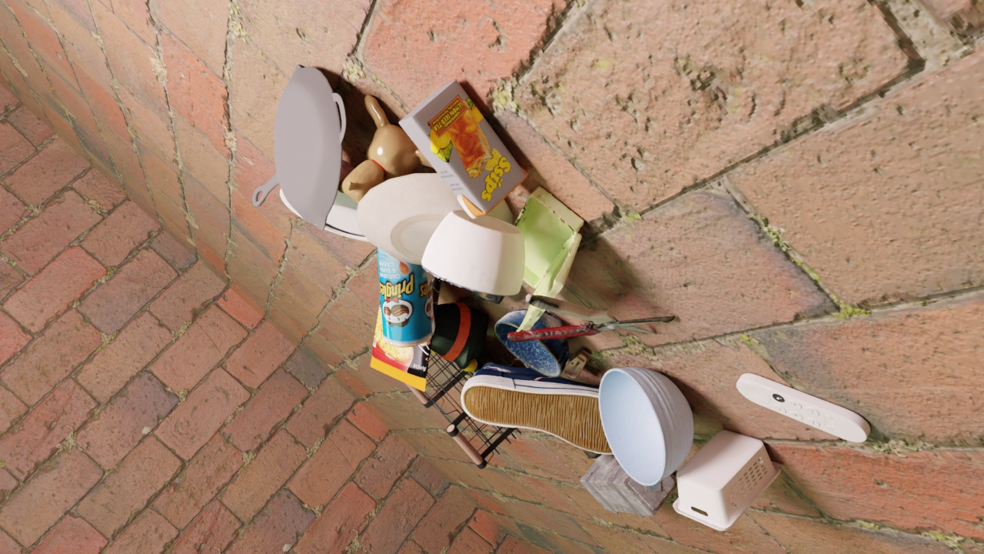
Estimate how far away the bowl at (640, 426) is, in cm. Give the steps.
Opposite edges: (645, 368), (645, 486)
Actual size ≈ 15.0 cm
Size in the image = 486 − 368 = 118 px
Focal length ≈ 710 px
Depth = focal length × actual size ÷ size in the image = 710 × 15.0 ÷ 118 = 90.3 cm
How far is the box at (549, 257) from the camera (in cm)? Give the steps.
Opposite edges: (565, 205), (519, 329)
Actual size ≈ 15.4 cm
Size in the image = √((565 − 519)² + (329 − 205)²) = 132 px
Depth = focal length × actual size ÷ size in the image = 710 × 15.4 ÷ 132 = 82.8 cm
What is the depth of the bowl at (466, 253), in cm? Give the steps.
Opposite edges: (428, 241), (524, 271)
Actual size ≈ 11.0 cm
Size in the image = √((524 − 428)² + (271 − 241)²) = 101 px
Depth = focal length × actual size ÷ size in the image = 710 × 11.0 ÷ 101 = 77.3 cm
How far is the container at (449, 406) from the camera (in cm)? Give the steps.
Opposite edges: (428, 353), (503, 442)
Actual size ≈ 20.9 cm
Size in the image = √((503 − 428)² + (442 − 353)²) = 116 px
Depth = focal length × actual size ÷ size in the image = 710 × 20.9 ÷ 116 = 127.9 cm
